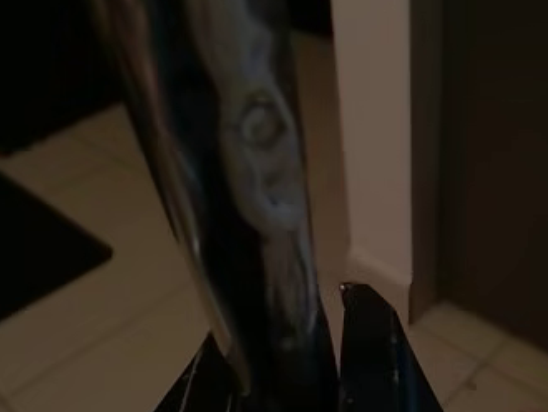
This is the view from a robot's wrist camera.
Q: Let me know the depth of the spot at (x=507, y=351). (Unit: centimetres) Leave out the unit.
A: 98.7
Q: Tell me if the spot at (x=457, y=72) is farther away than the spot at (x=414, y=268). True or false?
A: False
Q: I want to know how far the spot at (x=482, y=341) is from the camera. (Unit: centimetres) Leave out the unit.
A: 101.4
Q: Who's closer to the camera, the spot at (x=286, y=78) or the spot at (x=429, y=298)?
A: spot at (x=286, y=78)
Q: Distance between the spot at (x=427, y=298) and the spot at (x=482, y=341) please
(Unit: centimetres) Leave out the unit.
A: 11.7
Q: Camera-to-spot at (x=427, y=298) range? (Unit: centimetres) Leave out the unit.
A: 108.4
